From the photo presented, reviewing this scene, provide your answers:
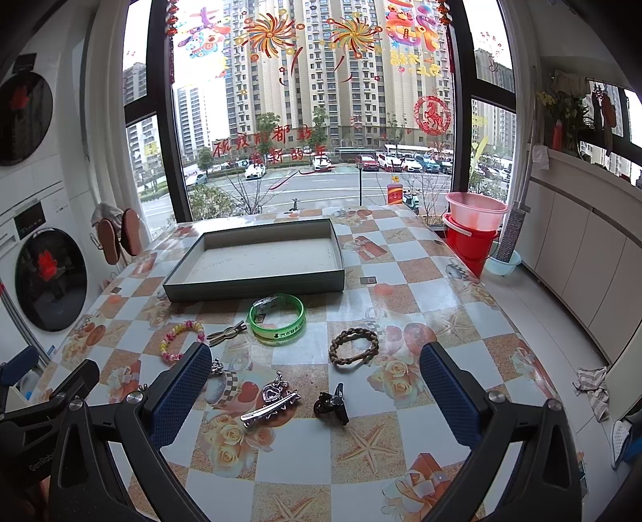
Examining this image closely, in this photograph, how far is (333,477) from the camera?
150mm

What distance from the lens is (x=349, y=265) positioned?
0.42 m

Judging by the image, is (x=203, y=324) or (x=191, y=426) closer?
(x=191, y=426)

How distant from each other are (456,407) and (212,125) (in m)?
1.50

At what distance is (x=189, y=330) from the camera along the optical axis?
1.012 feet

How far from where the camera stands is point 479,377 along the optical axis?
7.93 inches

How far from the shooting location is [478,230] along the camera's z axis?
1.07 metres

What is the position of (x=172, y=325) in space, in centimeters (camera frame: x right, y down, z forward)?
(-21.0, 7.5, 31.8)

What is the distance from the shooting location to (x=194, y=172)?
126.4cm

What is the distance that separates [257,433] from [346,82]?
1454 mm

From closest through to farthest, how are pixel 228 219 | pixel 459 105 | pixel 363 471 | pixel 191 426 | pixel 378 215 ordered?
pixel 363 471
pixel 191 426
pixel 378 215
pixel 228 219
pixel 459 105

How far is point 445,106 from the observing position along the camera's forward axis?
1.06m

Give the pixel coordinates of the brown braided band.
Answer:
(354, 346)

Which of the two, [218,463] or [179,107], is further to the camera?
[179,107]

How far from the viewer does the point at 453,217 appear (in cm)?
119.2

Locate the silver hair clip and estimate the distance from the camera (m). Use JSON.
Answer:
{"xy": [271, 404], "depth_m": 0.209}

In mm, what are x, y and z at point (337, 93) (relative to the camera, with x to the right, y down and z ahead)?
(123, -967, 1058)

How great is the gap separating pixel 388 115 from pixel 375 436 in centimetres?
144.0

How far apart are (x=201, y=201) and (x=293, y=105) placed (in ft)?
2.60
